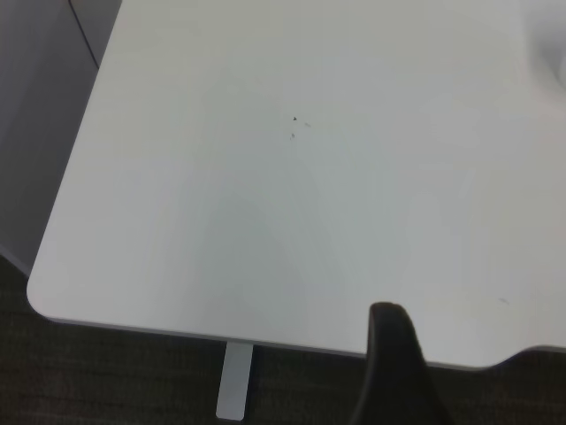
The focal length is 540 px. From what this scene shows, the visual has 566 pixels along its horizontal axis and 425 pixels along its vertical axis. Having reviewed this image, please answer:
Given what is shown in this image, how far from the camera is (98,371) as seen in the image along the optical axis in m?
1.409

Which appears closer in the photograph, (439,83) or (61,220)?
(61,220)

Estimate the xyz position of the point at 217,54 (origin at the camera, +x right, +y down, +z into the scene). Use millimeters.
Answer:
(-80, -186, 615)

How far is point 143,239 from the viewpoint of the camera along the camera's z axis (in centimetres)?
51.4

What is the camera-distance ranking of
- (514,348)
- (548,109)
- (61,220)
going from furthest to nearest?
(548,109)
(61,220)
(514,348)

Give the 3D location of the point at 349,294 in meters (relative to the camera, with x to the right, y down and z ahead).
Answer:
(0.055, 0.068, 0.488)

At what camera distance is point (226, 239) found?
1.684 feet

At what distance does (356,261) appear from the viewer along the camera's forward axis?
19.81 inches

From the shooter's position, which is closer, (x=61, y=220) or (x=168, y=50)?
(x=61, y=220)

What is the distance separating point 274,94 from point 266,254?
0.189 meters

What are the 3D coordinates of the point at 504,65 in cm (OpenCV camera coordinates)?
(23.9, -17.1, 60.6)

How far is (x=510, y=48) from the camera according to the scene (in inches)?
24.27

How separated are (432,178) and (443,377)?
3.195ft

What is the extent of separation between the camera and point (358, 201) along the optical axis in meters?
0.532

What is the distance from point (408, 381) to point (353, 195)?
448 mm

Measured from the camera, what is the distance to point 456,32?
628 mm

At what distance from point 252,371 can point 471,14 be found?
3.388 feet

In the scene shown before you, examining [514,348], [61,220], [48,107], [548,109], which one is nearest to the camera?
[514,348]

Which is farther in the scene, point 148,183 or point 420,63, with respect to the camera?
point 420,63

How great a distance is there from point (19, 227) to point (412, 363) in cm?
101.3

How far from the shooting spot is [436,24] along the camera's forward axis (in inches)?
24.93

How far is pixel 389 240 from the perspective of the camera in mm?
513

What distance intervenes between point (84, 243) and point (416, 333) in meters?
0.315
